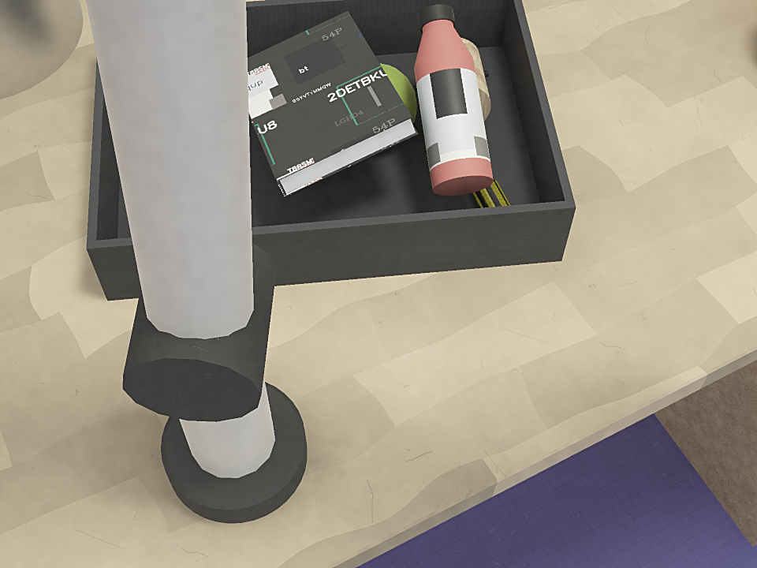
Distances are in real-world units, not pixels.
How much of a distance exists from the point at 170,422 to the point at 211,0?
0.443m

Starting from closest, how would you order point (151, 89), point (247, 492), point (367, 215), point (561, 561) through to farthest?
point (151, 89), point (247, 492), point (367, 215), point (561, 561)

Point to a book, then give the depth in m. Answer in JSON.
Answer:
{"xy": [322, 104], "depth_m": 0.852}

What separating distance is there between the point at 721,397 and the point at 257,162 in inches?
37.71

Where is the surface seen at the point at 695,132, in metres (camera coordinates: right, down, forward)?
(0.291, -0.140, 0.960)

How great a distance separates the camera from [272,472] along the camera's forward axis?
74.0 cm

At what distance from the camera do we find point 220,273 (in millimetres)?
526

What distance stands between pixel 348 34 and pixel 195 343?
1.384 ft

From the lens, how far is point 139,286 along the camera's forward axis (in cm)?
84.6

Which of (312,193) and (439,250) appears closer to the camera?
(439,250)

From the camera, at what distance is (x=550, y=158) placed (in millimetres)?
858

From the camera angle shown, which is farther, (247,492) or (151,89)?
(247,492)

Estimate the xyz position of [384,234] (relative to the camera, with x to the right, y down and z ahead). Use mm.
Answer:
(5, -39, 822)

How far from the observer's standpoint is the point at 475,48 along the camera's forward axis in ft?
3.062

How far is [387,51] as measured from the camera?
1.005 meters

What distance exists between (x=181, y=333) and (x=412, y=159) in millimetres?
418

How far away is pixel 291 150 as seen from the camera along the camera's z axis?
82.7 cm

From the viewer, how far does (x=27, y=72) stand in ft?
3.190
